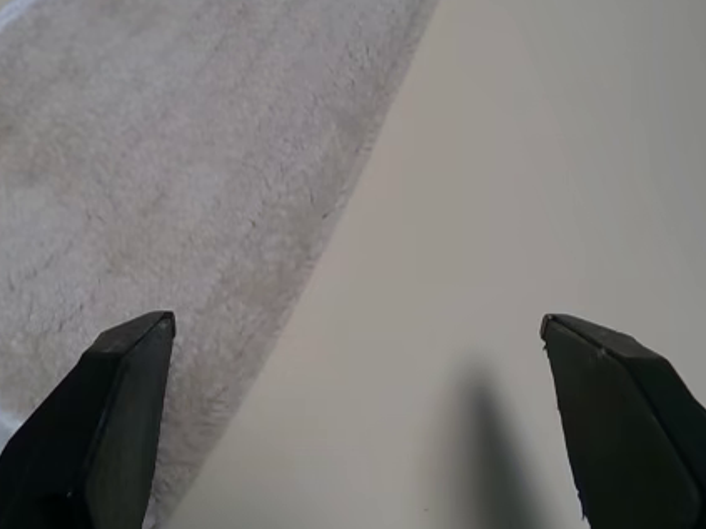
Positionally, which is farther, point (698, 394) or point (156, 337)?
point (698, 394)

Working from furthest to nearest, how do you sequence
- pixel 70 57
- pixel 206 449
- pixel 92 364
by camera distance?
1. pixel 70 57
2. pixel 206 449
3. pixel 92 364

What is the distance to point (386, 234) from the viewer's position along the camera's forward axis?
0.191 meters

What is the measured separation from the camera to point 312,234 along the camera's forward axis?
0.185 metres

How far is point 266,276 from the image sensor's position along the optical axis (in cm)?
17.4

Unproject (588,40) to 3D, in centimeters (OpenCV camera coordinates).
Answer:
(8.7, -8.3, 25.1)

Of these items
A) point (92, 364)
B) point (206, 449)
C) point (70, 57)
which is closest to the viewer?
point (92, 364)

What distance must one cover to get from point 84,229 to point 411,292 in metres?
0.089

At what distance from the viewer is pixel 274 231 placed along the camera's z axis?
18.0cm

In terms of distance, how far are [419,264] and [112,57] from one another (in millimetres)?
120

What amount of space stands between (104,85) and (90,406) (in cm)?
14.4

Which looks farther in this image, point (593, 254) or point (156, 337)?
point (593, 254)

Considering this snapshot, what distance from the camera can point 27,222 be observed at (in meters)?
0.168

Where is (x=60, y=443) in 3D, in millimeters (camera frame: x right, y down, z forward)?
(-35, 22, 77)

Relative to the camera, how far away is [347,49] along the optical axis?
223 millimetres

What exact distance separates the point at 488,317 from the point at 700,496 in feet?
0.329

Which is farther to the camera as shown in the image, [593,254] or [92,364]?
[593,254]

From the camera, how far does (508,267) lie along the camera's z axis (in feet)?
0.619

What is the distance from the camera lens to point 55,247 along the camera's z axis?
0.541ft

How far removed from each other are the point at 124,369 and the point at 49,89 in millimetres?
139

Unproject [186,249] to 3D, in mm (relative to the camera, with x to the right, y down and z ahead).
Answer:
(-44, -4, 171)

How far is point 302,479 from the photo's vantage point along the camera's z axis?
0.149 m

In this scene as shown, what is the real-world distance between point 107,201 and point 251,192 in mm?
39
